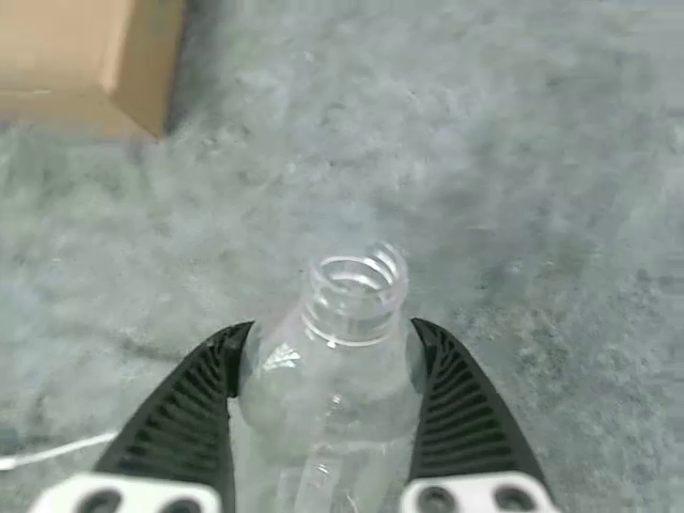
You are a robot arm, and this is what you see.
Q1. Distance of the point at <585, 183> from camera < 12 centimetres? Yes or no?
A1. No.

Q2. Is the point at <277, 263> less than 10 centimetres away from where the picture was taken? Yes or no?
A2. No.

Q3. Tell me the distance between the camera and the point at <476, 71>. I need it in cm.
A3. Approx. 21.6 centimetres.

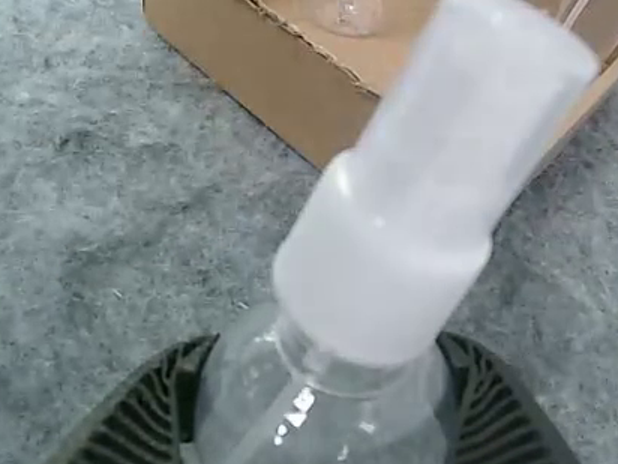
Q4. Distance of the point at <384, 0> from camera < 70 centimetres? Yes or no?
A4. Yes.

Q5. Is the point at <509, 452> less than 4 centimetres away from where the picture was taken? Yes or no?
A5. No.

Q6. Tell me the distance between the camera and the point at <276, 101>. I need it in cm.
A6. Approx. 24.7 centimetres.

